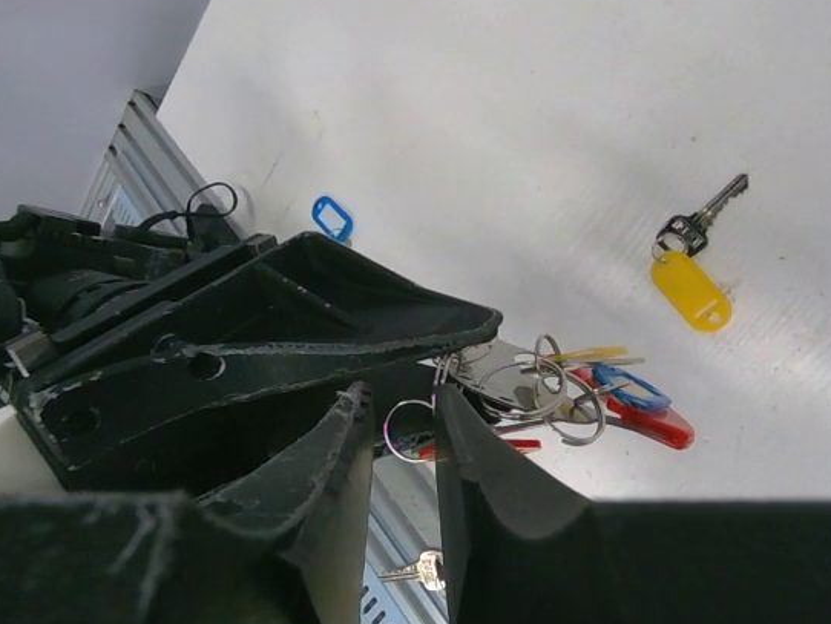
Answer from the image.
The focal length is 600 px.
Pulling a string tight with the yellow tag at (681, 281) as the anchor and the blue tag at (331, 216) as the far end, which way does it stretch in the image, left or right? Left
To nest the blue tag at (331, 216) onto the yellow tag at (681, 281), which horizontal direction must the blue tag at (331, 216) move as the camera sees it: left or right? Right
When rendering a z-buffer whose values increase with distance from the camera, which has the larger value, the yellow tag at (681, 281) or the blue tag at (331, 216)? The blue tag
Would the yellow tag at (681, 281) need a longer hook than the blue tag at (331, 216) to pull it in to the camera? No
